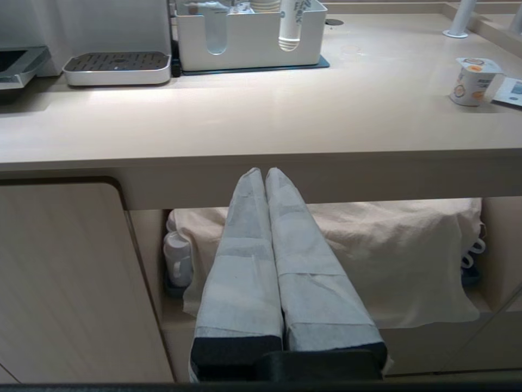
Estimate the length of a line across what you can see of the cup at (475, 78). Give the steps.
Actual span ≈ 7.7 cm
Edges: (470, 106), (480, 58)
Span in pixels = sqrt((480 - 470)^2 + (106 - 58)^2) = 49 px
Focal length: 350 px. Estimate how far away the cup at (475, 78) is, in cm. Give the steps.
Depth = focal length * actual span / span in pixels = 350 * 7.7 / 49 = 55.0 cm
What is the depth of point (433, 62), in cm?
73.7
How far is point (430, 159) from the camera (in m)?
0.507
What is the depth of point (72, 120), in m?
0.555
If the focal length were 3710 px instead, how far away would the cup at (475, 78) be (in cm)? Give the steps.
Depth = focal length * actual span / span in pixels = 3710 * 7.7 / 49 = 583.0 cm
